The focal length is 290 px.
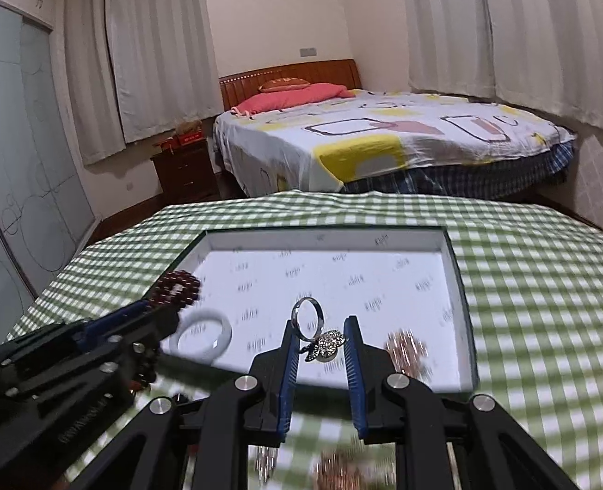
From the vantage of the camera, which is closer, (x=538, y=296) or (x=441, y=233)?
(x=538, y=296)

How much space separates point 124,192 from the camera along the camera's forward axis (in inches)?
88.26

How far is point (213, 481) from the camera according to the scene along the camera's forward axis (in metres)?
0.039

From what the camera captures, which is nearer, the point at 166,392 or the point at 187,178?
the point at 166,392

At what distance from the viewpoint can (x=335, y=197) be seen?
21.52 inches

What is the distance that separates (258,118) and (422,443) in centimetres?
175.4

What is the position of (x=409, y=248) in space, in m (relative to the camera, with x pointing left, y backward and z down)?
(-0.131, -0.328, 0.003)

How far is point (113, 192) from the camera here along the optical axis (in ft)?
7.193

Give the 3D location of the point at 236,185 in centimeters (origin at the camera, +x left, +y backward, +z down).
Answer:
(55.1, -230.7, -50.0)

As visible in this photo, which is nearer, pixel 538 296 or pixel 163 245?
pixel 538 296

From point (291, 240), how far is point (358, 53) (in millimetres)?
2850

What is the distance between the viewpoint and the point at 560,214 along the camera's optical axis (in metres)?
0.369

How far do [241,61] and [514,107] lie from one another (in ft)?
7.303

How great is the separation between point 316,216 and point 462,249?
217 mm

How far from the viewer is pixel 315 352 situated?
0.128 m

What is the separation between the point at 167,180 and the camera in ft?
6.686

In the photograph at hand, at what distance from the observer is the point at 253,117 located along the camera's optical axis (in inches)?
69.27

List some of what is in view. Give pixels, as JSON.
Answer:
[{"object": "small rose-gold chain", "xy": [404, 346]}, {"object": "sparkly silver ring", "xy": [308, 314]}]
